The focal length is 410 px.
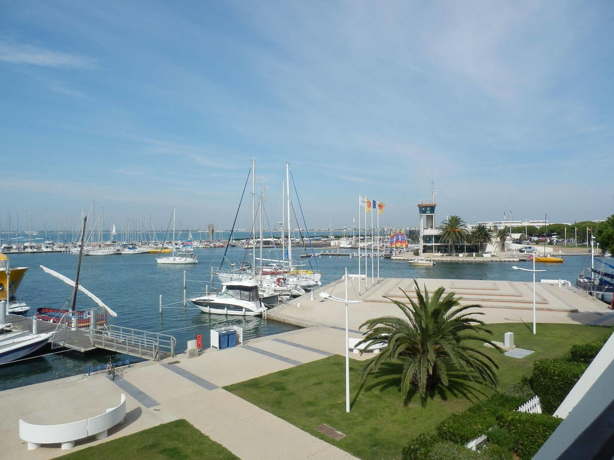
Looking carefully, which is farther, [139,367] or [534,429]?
[139,367]

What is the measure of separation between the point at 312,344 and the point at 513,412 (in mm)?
12611

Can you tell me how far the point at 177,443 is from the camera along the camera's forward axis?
436 inches

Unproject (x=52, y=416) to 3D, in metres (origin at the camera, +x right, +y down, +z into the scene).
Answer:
(-8.07, 5.94, 13.00)

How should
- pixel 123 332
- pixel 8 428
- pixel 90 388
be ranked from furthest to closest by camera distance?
1. pixel 123 332
2. pixel 90 388
3. pixel 8 428

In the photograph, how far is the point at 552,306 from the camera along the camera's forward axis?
31203mm

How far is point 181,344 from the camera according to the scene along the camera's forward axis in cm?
2694

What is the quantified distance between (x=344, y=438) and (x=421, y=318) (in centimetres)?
457

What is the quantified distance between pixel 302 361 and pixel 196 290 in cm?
3642

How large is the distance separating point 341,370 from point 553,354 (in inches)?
395

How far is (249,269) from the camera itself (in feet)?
178

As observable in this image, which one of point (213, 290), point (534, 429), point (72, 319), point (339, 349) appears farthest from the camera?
point (213, 290)

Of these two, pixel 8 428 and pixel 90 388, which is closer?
pixel 8 428

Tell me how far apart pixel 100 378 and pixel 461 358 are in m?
13.9

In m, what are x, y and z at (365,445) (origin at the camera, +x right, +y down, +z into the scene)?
(1.55, 5.72, 10.88)

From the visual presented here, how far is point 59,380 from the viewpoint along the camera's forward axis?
54.3ft

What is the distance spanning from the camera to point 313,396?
14.2m

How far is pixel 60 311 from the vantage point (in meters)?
30.6

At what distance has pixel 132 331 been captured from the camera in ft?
77.4

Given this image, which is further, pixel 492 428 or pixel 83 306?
pixel 83 306

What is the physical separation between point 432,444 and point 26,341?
2193 centimetres

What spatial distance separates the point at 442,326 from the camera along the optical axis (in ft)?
44.4

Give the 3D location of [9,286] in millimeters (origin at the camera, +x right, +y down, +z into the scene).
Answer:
(-31971, 6050, 44062)
